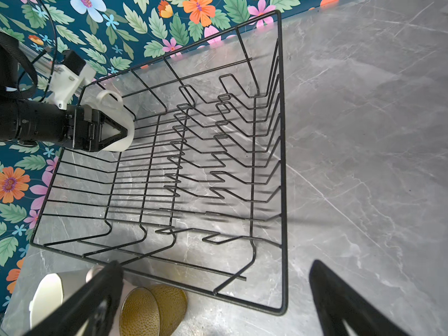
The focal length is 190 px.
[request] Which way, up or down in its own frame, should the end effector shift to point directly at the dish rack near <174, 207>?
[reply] down
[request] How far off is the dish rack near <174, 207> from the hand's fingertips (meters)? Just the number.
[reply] 0.285
